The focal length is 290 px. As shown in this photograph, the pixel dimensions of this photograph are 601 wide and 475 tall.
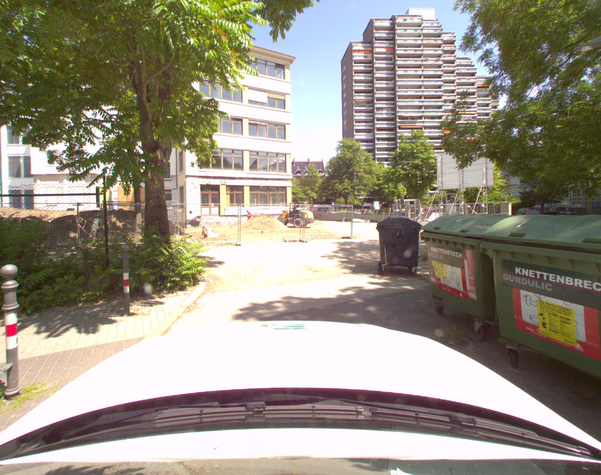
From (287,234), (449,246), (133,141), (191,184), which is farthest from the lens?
(191,184)

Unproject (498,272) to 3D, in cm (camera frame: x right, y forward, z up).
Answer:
(191, 302, -32)

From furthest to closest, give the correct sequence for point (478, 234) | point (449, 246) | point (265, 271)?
point (265, 271), point (449, 246), point (478, 234)

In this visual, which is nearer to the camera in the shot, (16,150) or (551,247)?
(551,247)

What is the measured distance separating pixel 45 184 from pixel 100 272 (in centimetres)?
3673

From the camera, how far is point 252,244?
14.6 metres

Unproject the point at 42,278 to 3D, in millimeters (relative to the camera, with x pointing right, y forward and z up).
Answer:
(-4210, 4507, -669)

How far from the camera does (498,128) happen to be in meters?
9.46

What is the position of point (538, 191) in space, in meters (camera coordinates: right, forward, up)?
(32.98, 42.69, 6.50)

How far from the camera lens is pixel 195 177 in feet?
100

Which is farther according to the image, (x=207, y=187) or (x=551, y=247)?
(x=207, y=187)

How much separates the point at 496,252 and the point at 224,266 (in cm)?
698

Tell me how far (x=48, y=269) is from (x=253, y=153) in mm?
32445

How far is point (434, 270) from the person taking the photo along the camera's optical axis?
4376mm

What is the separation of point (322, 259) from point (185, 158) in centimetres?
2598

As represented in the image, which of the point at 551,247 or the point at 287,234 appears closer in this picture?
the point at 551,247

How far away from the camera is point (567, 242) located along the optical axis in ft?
7.98

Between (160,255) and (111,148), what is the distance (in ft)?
7.33

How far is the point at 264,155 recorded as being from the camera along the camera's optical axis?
118ft

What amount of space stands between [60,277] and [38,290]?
641 millimetres

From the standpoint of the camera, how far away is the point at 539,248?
8.59 ft

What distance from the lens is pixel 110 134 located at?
4434 millimetres

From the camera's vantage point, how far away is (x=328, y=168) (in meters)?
45.7
